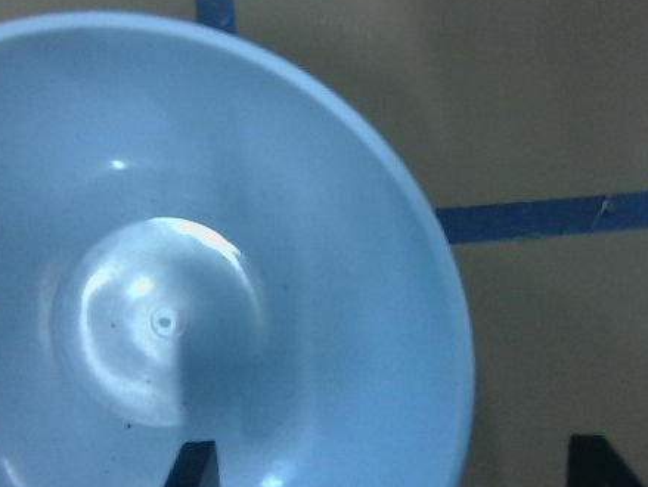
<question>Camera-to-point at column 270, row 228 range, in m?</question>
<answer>0.168 metres.</answer>
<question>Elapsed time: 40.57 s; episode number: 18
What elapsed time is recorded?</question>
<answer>The recorded elapsed time is 40.57 s.</answer>
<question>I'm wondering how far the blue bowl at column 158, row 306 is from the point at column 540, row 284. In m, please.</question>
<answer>0.102 metres.</answer>
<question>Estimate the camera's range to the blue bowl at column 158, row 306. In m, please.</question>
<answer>0.177 metres.</answer>
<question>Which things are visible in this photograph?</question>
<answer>A light blue bowl, blue tape, a tan surface and dark gripper tips</answer>
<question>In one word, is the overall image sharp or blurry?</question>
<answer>Blurry</answer>
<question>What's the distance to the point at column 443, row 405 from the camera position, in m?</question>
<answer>0.137 metres.</answer>
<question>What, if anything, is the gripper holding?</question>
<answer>Nothing</answer>
